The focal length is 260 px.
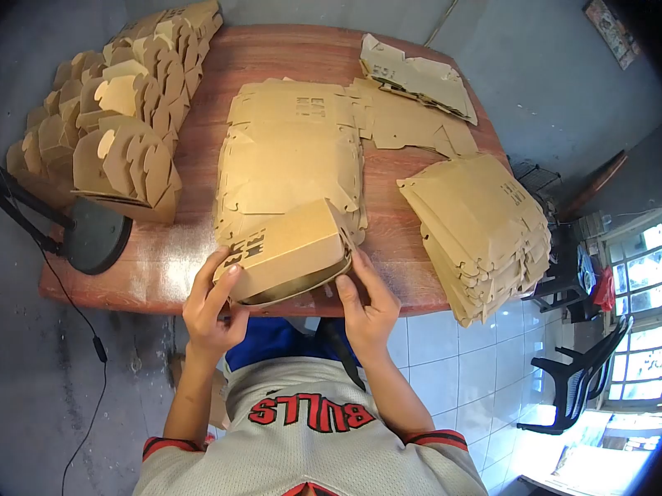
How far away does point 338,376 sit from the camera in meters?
0.439

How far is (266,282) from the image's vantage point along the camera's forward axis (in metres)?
0.256

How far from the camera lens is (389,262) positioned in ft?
1.267

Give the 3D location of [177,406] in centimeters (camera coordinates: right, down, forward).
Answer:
(-22.0, 23.0, 26.5)

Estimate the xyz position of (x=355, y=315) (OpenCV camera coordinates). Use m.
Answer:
(0.027, 0.075, 0.275)

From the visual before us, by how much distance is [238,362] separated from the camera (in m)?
0.466

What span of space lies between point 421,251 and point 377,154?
7.39 inches

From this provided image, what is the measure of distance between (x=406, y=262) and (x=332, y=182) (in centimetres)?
16.9

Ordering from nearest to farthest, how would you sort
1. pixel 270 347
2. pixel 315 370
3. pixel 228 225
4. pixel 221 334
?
1. pixel 221 334
2. pixel 228 225
3. pixel 315 370
4. pixel 270 347

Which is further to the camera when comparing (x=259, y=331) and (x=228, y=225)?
(x=259, y=331)

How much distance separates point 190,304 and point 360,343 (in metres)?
0.202

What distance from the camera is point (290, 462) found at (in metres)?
0.170

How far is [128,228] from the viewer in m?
0.313

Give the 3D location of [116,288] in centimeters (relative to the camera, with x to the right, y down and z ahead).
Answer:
(-33.7, 6.1, 29.2)

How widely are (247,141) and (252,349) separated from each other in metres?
0.408

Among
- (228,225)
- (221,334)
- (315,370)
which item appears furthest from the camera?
(315,370)

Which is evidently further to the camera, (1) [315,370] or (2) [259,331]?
(2) [259,331]

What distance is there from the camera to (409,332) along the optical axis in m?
1.084

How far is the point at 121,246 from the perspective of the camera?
0.303 metres

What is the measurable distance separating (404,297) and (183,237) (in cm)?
35.3

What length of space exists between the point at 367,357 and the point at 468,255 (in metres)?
0.196

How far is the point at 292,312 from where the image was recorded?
34.9cm
